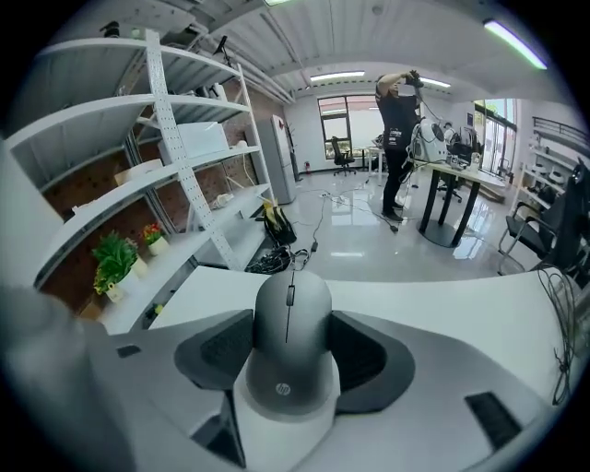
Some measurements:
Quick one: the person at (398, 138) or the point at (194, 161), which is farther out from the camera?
the person at (398, 138)

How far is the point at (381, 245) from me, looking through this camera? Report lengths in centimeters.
approx. 126.9 centimeters

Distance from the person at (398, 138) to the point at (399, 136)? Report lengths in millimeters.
approx. 21 millimeters

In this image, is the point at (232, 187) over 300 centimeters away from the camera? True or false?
false

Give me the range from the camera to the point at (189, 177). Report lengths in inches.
approx. 25.5 inches

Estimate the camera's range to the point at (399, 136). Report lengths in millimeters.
approx. 974 millimeters

